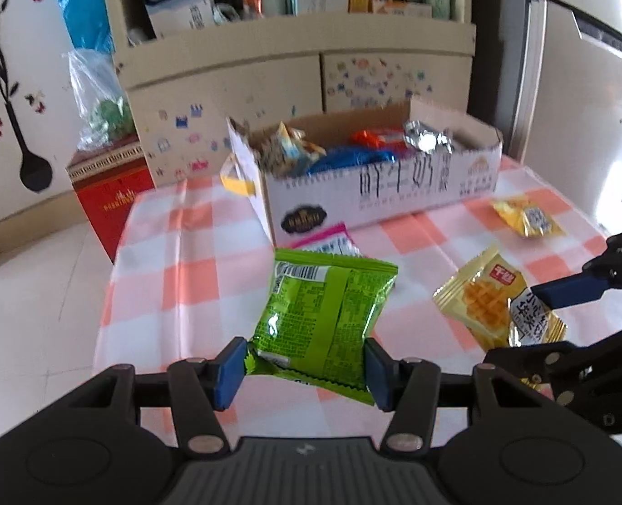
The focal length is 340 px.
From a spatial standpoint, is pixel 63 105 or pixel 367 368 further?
pixel 63 105

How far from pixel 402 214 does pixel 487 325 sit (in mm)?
195

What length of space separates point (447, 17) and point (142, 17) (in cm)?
47.4

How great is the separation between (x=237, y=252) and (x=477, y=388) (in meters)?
0.269

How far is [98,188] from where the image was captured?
23.01 inches

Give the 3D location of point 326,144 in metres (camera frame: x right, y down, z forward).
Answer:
(0.022, -0.152, 0.462)

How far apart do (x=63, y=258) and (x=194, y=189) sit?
25.78 inches

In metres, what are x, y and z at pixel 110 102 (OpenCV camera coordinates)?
(-0.404, -0.309, 0.549)

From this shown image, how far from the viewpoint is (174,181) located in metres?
0.462

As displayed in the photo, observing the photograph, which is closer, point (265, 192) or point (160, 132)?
point (265, 192)

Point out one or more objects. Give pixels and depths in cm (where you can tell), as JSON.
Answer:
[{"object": "fridge", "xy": [604, 73]}, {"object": "green snack packet", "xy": [323, 313], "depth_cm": 15.2}, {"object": "table", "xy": [182, 251], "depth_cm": 32.3}, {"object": "red box", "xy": [109, 196], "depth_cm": 60.4}, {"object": "open cardboard box", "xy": [382, 191], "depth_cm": 31.0}]

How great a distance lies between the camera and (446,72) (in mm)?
458

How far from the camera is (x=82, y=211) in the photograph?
2.926 feet

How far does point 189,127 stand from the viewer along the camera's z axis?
0.419 metres

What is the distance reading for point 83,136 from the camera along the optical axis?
0.575 m

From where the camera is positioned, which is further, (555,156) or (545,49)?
(555,156)

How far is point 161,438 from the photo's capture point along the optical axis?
0.596ft

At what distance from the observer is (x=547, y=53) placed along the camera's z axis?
0.361 m
